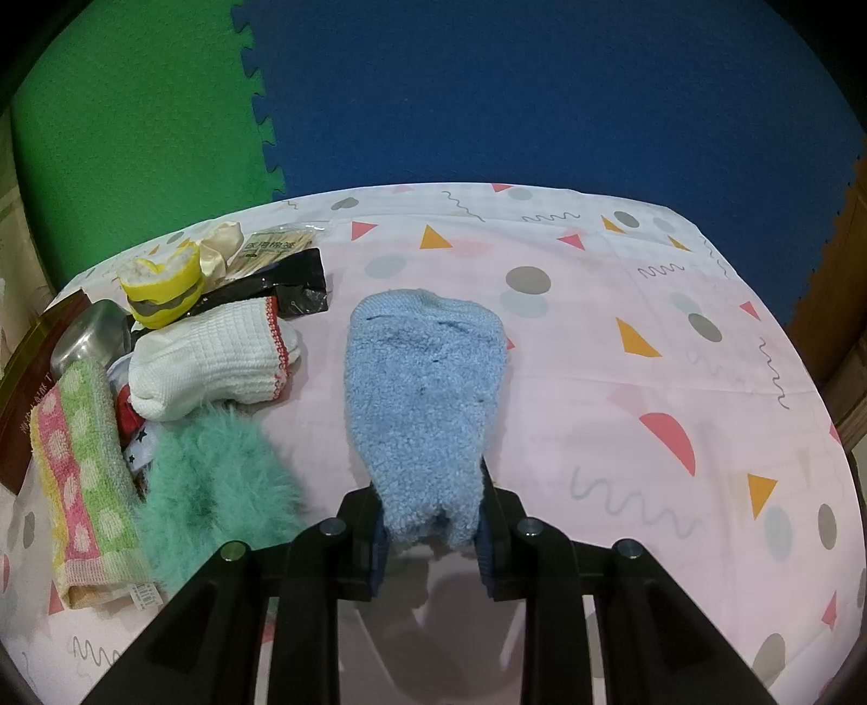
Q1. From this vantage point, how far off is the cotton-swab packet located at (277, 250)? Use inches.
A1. Approx. 9.5in.

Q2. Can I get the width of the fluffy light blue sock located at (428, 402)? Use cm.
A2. Approx. 5.3cm.

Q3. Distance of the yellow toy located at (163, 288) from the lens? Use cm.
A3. Approx. 12.1cm.

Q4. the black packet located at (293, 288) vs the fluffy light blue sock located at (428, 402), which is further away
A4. The black packet.

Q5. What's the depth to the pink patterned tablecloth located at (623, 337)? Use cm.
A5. Approx. 17.4cm.

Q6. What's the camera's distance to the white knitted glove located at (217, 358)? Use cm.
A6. Approx. 12.6cm.

